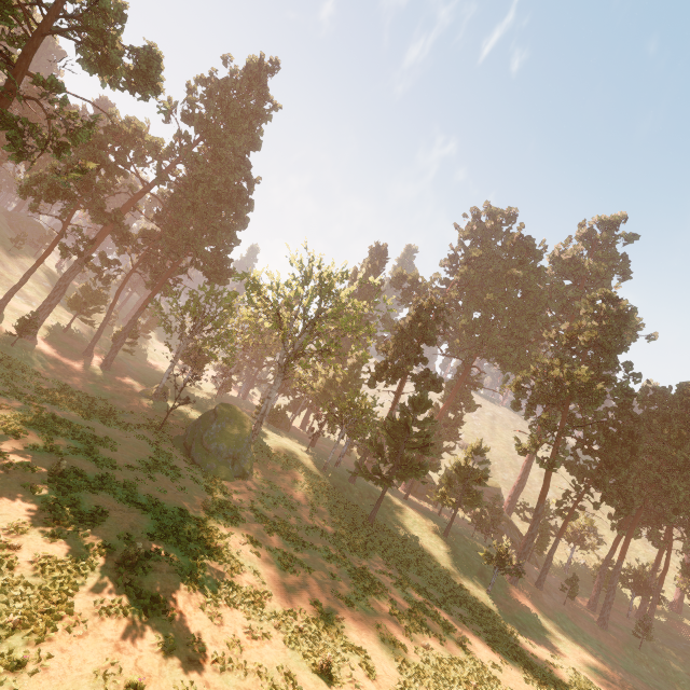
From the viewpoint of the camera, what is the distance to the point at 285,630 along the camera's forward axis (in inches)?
609

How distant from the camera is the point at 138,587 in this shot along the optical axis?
1288 centimetres

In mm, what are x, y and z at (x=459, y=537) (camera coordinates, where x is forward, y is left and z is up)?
(40594, -13510, -22644)

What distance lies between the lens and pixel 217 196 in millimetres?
40156

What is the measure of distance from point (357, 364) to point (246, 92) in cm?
3895

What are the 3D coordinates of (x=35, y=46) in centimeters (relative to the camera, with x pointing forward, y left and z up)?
(2114, 1899, 1827)

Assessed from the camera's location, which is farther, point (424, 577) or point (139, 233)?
point (139, 233)

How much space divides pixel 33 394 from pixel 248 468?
17191 millimetres

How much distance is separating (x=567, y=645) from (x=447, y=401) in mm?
32356

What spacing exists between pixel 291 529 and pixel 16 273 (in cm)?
5167

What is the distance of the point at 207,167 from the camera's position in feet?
135

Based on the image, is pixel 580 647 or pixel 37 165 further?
pixel 37 165

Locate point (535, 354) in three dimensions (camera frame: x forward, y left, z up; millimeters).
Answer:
(44938, -24786, -1194)

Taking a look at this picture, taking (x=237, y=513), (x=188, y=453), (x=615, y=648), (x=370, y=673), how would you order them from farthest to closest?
(x=615, y=648) → (x=188, y=453) → (x=237, y=513) → (x=370, y=673)

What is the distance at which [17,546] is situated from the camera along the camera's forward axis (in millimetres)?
11617

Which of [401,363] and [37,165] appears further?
[37,165]

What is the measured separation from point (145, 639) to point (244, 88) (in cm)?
5224

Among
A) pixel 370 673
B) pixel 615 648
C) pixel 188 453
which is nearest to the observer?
pixel 370 673

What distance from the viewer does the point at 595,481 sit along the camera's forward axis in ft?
125

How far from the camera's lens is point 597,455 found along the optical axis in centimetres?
4047

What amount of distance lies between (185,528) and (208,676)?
8062 mm

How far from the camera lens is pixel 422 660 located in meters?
18.2

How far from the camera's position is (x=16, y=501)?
44.7 feet
